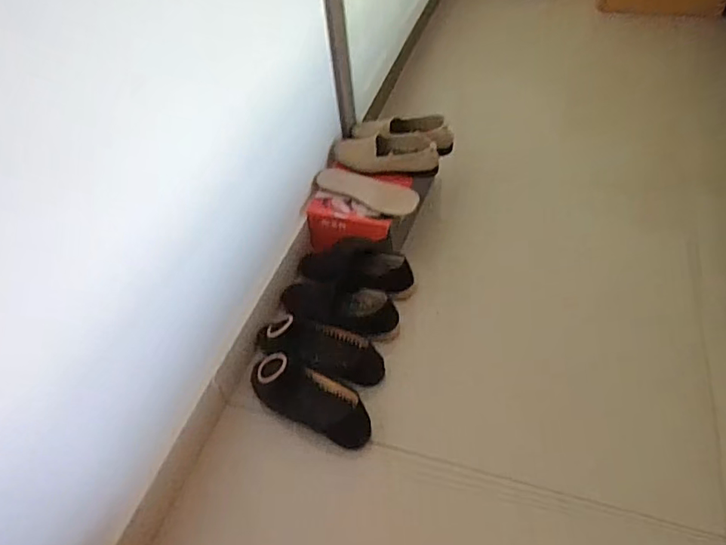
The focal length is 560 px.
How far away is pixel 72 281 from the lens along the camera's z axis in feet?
2.325

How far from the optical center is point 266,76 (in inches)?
38.17

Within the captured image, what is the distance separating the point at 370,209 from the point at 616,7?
1477 millimetres

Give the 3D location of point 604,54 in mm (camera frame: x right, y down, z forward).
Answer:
(924, -835, 2138)

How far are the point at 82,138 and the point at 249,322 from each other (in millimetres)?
446

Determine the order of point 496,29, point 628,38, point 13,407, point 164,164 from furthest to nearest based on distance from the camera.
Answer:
1. point 496,29
2. point 628,38
3. point 164,164
4. point 13,407

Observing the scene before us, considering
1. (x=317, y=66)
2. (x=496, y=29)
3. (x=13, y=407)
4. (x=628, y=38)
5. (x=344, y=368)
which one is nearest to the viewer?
(x=13, y=407)

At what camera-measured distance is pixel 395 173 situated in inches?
48.00

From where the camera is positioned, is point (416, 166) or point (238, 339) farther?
point (416, 166)

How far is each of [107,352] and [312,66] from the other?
66.8cm

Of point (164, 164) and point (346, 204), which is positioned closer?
point (164, 164)

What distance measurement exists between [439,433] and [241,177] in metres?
0.549

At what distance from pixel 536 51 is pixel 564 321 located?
1626 millimetres

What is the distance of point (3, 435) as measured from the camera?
0.635 metres

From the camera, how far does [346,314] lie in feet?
3.421

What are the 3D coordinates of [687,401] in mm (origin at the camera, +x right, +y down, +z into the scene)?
(541, 216, 931)

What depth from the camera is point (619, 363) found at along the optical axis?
101.7 centimetres

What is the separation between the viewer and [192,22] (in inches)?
31.72

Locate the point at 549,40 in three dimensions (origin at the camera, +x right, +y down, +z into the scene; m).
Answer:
(0.755, -0.942, 2.264)

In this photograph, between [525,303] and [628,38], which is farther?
[628,38]

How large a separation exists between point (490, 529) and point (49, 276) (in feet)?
2.217

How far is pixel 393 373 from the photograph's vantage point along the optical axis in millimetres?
1004

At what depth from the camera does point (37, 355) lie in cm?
67.0
